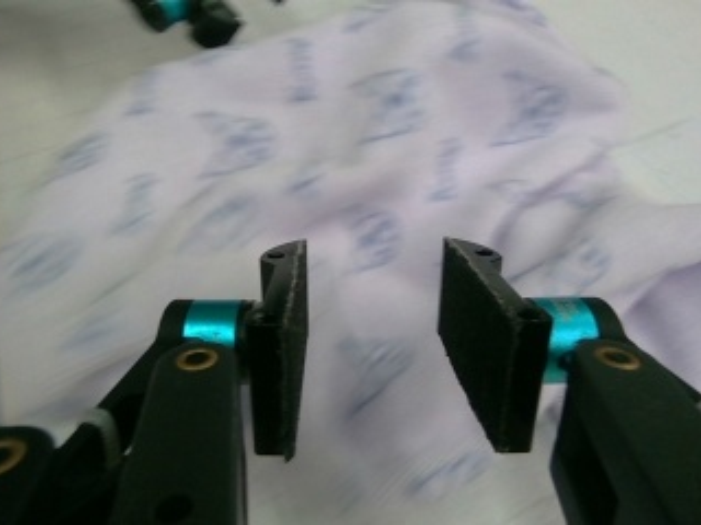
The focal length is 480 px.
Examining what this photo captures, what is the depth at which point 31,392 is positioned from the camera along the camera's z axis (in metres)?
0.166

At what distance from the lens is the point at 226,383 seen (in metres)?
0.063

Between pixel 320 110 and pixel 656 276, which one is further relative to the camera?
pixel 320 110

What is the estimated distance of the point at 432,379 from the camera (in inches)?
7.04

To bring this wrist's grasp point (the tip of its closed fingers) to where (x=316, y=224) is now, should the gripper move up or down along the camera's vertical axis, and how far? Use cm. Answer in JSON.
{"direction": "up", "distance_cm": 2.4}

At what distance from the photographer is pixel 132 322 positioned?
182 mm

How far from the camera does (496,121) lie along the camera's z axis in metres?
0.252

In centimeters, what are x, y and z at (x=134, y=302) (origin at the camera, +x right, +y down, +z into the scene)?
(-8.7, 1.6, 18.7)

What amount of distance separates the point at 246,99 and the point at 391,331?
142 millimetres

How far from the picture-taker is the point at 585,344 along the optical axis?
0.242ft

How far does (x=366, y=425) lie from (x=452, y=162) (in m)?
0.135

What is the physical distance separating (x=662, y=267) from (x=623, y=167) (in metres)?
0.068

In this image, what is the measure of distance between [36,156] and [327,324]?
0.169 m

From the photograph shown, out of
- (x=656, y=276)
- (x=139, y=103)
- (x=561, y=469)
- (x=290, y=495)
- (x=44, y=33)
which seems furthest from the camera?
(x=44, y=33)

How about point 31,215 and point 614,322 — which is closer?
point 614,322

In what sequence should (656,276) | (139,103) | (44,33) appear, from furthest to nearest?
(44,33) > (139,103) > (656,276)

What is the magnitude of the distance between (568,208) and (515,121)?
0.193 ft

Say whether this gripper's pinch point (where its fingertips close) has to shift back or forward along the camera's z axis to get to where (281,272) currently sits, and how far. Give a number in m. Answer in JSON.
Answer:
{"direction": "back", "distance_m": 0.021}

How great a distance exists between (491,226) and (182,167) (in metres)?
0.146

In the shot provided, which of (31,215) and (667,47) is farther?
(667,47)

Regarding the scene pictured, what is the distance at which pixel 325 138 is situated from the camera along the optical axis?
23.8 centimetres

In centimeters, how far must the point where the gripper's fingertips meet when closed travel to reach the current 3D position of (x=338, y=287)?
8.4

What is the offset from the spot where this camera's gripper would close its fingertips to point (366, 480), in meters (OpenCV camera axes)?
(0.002, 0.066, 0.046)

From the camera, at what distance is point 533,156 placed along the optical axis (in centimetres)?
24.3

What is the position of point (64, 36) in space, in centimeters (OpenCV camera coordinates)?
(-17.4, -13.8, 27.8)

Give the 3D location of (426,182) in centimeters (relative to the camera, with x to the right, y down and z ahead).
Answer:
(3.6, -3.8, 22.9)

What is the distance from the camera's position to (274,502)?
0.502 ft
